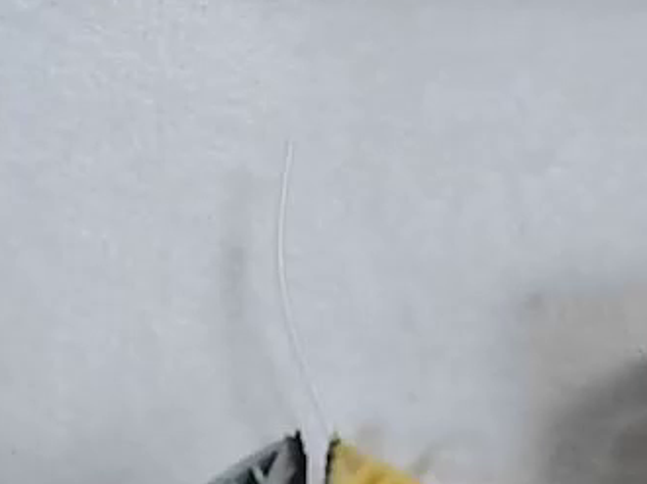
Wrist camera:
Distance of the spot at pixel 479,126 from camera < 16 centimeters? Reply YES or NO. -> NO
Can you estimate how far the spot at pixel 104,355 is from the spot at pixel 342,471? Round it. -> 11 centimeters
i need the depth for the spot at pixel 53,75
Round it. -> 27 centimeters
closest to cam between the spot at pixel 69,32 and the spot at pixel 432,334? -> the spot at pixel 432,334
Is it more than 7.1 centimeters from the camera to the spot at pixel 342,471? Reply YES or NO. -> YES
